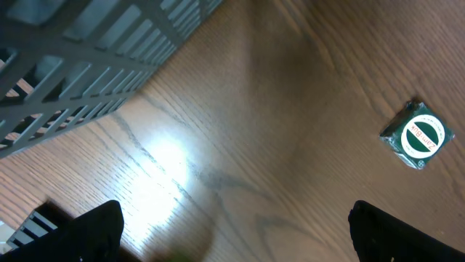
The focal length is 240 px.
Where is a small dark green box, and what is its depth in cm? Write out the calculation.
Location: (417, 134)
Endpoints: (397, 154), (435, 115)
Size in pixels = sqrt((435 - 397)^2 + (154 - 115)^2) = 54 px
Real size: about 6.7 cm
Depth = focal length * real size / size in pixels = 240 * 6.7 / 54 = 29.8 cm
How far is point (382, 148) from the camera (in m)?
0.325
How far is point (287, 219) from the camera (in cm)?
33.6
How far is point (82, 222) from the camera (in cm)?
7.3
